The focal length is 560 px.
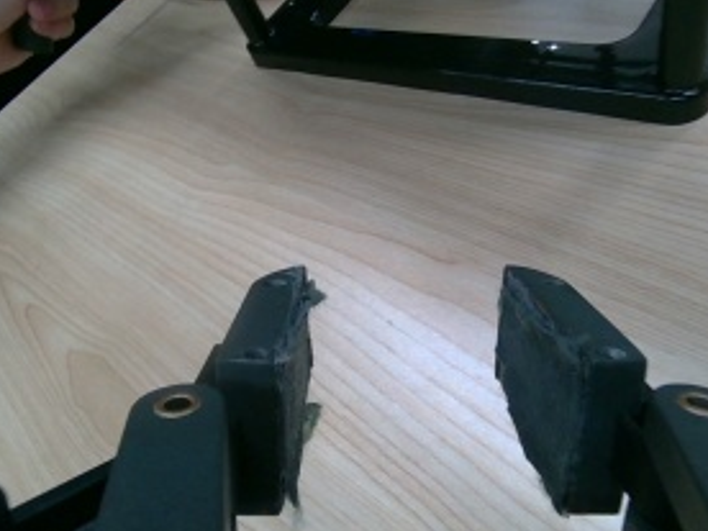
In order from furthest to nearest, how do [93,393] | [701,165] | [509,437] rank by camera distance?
[93,393], [701,165], [509,437]

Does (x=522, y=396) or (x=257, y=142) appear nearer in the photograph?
(x=522, y=396)

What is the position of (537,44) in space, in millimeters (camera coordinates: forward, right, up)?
(256, 84, 101)

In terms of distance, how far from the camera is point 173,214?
30.8 centimetres

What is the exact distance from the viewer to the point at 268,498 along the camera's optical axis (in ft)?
0.250

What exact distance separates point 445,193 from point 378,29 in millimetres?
147

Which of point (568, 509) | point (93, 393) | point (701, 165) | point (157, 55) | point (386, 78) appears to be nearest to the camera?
point (568, 509)

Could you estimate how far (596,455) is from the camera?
0.245 feet

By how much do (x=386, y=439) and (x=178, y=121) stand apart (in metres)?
0.264

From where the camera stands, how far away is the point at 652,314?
17.7 cm

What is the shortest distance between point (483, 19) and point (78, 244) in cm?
26.2

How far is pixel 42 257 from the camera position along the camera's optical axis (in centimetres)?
33.5

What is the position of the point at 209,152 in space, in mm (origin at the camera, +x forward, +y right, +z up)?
(329, -85, 66)

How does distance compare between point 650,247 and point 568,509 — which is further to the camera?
point 650,247

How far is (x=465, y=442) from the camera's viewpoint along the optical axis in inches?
6.94

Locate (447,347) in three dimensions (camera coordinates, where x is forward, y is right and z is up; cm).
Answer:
(19.8, 3.3, -2.9)

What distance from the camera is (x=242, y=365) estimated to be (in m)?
0.073

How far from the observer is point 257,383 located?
0.073 m

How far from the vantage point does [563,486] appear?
0.078 meters

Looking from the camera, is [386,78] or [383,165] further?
[386,78]

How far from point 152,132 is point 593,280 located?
294 mm

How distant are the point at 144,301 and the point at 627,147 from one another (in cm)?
22.7

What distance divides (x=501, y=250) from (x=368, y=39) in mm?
162
